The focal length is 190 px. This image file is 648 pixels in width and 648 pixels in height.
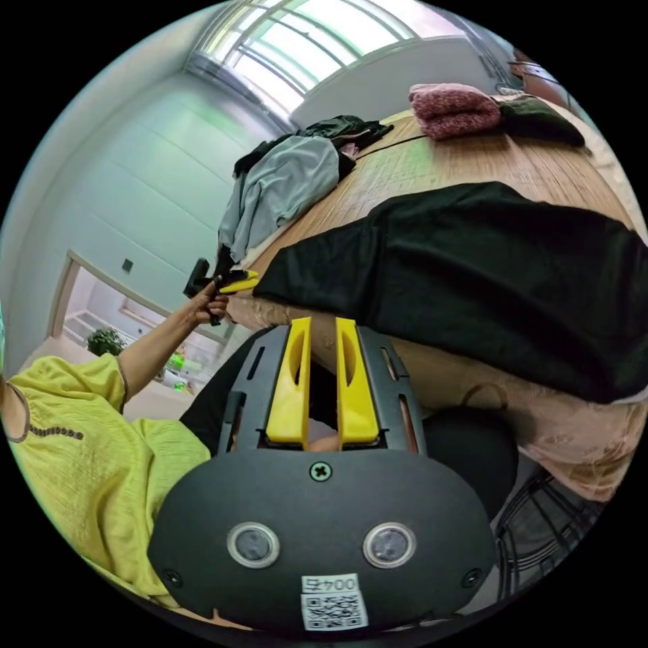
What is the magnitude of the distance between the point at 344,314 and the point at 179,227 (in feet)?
9.592

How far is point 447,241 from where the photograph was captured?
0.265 metres

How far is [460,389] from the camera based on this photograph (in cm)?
20.4

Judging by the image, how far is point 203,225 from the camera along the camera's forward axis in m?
2.174

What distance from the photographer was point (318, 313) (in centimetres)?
41.8

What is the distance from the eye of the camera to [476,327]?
0.613ft

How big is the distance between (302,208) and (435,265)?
82.4 cm

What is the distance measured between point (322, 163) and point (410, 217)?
0.770 m

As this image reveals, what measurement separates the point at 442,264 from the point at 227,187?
3.255 meters

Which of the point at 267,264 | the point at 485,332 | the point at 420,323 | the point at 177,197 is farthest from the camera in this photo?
the point at 177,197

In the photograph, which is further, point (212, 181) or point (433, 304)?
point (212, 181)

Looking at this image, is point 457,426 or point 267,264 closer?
point 457,426

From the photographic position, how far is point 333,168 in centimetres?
75.6

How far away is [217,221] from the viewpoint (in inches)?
89.50

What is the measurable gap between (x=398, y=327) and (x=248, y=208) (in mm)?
1135

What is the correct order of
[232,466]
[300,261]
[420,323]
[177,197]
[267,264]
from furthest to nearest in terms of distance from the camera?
1. [177,197]
2. [267,264]
3. [300,261]
4. [420,323]
5. [232,466]

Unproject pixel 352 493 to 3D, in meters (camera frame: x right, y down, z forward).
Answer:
(0.009, 0.046, 0.041)

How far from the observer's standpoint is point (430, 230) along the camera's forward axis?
0.302 meters

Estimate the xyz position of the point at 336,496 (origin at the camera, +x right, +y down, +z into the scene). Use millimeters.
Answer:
(4, 47, 40)

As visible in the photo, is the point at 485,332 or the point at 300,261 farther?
the point at 300,261

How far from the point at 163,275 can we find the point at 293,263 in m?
2.540

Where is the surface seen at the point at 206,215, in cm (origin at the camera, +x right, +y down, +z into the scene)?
(-166.3, -163.7, 215.4)

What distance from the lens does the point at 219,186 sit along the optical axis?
212.0cm
